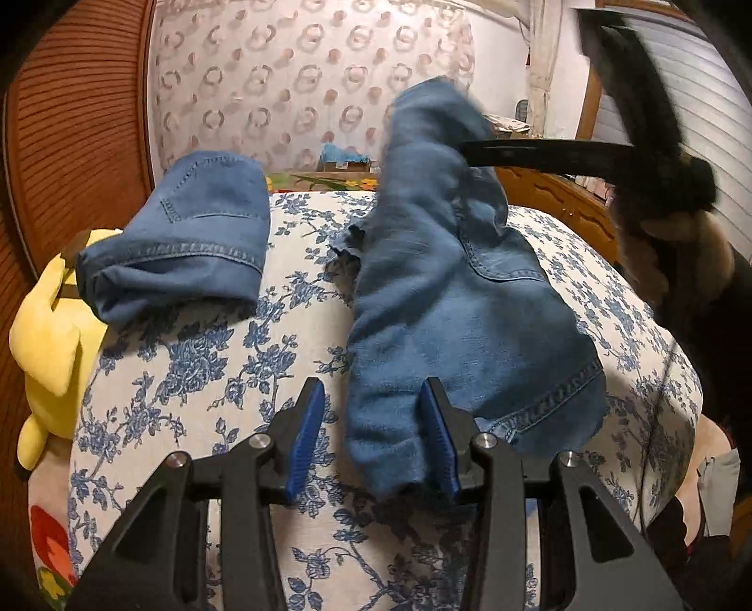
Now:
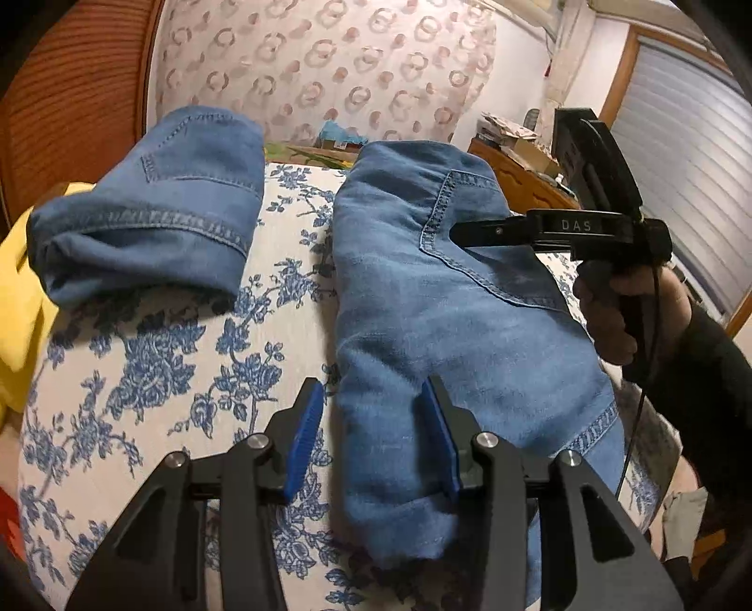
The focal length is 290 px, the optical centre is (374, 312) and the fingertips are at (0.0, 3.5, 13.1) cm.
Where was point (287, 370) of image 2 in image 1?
[300, 353]
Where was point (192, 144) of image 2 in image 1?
[203, 186]
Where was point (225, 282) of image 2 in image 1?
[247, 293]
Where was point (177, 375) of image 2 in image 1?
[214, 366]
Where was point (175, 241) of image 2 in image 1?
[203, 265]
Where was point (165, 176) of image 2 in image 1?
[184, 215]
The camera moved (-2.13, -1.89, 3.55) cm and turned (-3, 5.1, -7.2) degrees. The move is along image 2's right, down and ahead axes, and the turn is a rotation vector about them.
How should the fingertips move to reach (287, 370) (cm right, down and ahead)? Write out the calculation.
Match in image 1: (300, 353)
Lens distortion: small
With the camera's turn undone = (300, 353) rotated by (3, -5.1, 7.2) degrees = (269, 327)
Disparity in y = 327 - 370 = -43 px
Pixels from centre = 327 - 312 = 15 px
Depth = (focal length * move down - pixels from centre * move ahead) / disparity = (290 * (-1.89) - 15 * 3.55) / (-43) = (-548.1 - 53.25) / (-43) = -601.35 / (-43) = 14.0 cm
Right of the camera ≈ -4.4 cm
Down from the camera ≈ 2.9 cm
Offset = (right, down, depth) - fingertips = (-4.4, 2.9, 14.0) - (0.0, 3.5, 13.1) = (-4.4, -0.6, 0.9) cm
Between the fingers? maybe
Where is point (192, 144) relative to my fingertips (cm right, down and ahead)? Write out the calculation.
Match in image 1: (203, 186)
Lens distortion: too large to triangulate
Depth by eye ≈ 20.0 cm
Right of the camera ≈ -17.2 cm
Down from the camera ≈ -15.9 cm
Offset = (right, down, depth) - fingertips = (-17.2, -15.9, 20.0) - (0.0, 3.5, 13.1) = (-17.2, -19.4, 6.9) cm
Between the fingers? no
